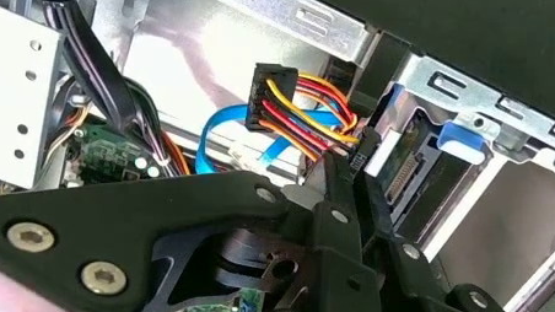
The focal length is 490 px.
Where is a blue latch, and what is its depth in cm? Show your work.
Location: (459, 143)
Endpoints: (441, 134), (484, 152)
Span in the image = sqrt((484 - 441)^2 + (152 - 134)^2) = 47 px
Actual span ≈ 1.6 cm
Depth = focal length * actual span / span in the image = 490 * 1.6 / 47 = 16.7 cm
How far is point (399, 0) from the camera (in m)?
0.133
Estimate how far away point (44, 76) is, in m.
0.153
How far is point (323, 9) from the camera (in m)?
0.136
